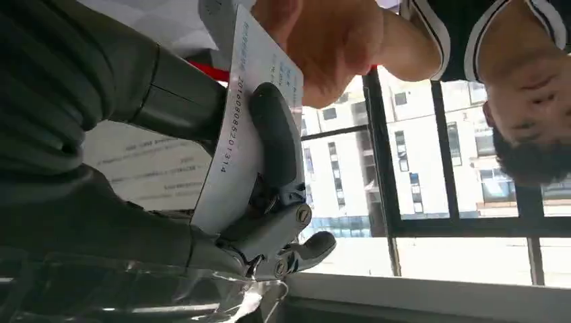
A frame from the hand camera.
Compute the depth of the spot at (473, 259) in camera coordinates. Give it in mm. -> 3072
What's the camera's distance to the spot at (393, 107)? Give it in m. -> 3.361
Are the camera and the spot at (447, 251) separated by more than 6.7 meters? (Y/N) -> N
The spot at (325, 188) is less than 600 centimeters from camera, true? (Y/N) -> Y
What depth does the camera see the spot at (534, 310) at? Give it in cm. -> 233.1
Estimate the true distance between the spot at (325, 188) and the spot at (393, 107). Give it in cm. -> 136.2
